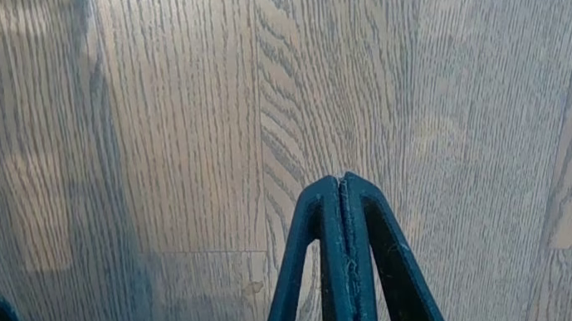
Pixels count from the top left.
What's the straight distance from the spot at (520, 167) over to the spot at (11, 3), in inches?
16.9in
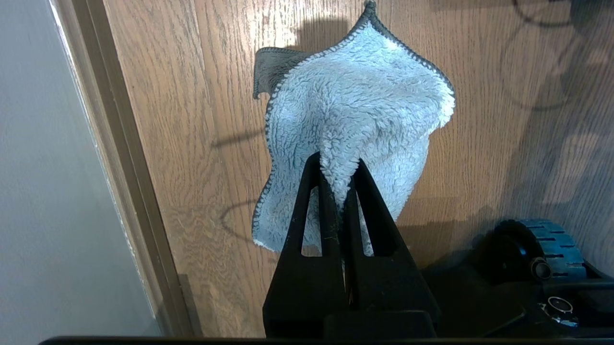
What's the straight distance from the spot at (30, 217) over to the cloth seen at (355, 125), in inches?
13.6in
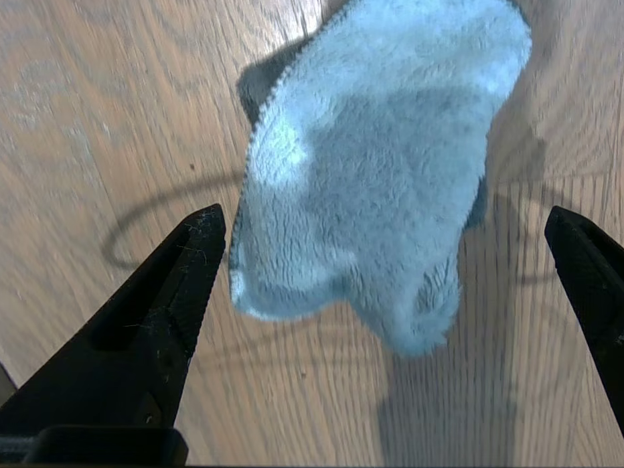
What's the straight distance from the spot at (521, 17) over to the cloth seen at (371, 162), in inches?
3.2in
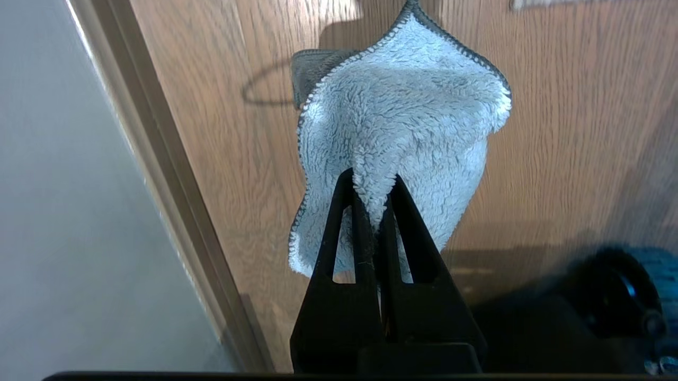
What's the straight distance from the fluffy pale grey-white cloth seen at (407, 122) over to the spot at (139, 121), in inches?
14.4in
